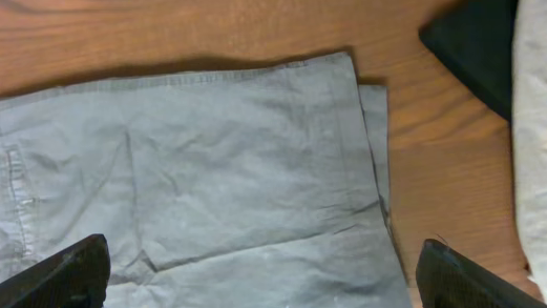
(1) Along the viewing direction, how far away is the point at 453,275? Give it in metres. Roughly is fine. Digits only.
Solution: 0.09
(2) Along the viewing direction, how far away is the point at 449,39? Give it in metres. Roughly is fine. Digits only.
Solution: 0.33
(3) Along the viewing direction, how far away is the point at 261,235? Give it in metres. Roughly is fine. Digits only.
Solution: 0.39
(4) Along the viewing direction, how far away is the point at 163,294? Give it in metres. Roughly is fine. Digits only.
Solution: 0.41
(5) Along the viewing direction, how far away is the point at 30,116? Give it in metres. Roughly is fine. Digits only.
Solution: 0.40
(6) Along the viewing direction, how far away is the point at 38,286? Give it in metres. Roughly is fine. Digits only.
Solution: 0.07
